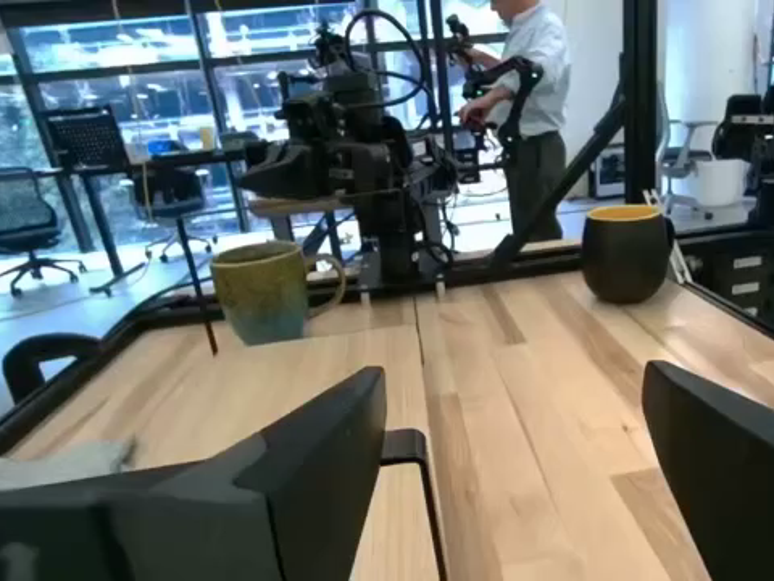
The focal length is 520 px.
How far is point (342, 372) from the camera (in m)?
0.437
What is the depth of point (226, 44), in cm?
368.2
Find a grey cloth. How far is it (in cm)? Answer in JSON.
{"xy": [94, 460], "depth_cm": 40.5}
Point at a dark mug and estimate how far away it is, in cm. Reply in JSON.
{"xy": [628, 231], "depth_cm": 62.5}
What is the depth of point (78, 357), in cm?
62.0
